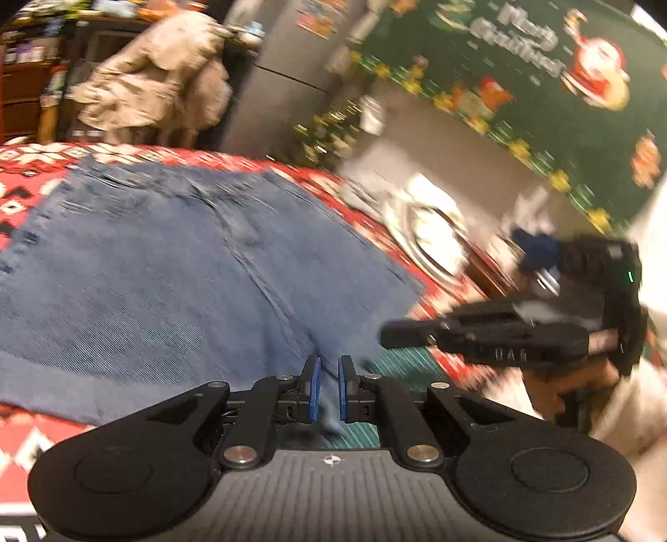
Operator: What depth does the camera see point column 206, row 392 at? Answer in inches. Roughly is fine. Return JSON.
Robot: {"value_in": 3}
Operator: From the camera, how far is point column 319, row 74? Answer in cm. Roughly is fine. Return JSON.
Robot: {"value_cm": 126}
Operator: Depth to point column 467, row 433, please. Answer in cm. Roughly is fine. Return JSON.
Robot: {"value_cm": 6}
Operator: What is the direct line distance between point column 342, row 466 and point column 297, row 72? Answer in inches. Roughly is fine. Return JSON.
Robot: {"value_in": 63}
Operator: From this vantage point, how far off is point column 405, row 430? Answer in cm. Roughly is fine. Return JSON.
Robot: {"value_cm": 7}
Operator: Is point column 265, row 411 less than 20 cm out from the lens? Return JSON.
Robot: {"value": true}
